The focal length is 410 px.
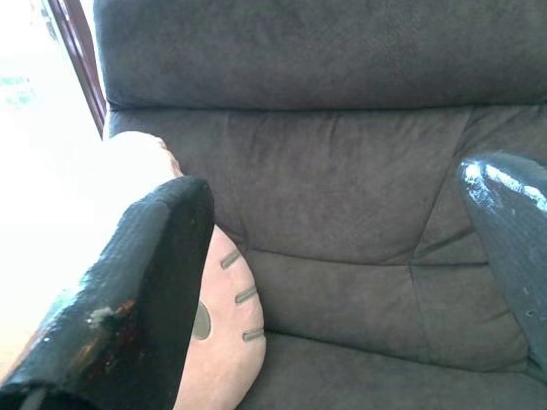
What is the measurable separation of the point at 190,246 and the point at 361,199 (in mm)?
426

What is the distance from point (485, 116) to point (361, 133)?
0.137 m

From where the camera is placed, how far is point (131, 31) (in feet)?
1.895

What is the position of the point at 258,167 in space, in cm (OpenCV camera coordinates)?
(-1.9, -5.1, 54.1)

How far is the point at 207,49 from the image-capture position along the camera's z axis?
0.522 metres

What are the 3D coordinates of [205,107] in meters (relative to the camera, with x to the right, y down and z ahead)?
(-0.096, -0.139, 0.581)

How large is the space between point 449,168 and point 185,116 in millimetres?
367

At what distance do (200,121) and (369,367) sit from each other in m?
0.394

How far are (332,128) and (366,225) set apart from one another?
12.6cm

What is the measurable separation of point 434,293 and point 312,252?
152 millimetres

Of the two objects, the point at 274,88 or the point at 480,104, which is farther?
the point at 274,88

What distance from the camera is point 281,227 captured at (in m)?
0.534

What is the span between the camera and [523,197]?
73 mm

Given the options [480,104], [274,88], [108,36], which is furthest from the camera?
[108,36]

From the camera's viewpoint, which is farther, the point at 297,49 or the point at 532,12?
the point at 297,49

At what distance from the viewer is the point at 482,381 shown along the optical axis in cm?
46.6

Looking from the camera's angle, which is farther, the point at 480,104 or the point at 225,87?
the point at 225,87

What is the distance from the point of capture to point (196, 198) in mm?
88

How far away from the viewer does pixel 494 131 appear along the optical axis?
435 millimetres

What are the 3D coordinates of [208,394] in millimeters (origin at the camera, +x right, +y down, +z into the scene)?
(-63, 186, 410)

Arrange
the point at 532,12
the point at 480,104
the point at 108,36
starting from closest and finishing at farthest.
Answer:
the point at 532,12 → the point at 480,104 → the point at 108,36

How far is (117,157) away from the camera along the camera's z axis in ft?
1.610

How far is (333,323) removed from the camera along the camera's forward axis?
52.3 centimetres
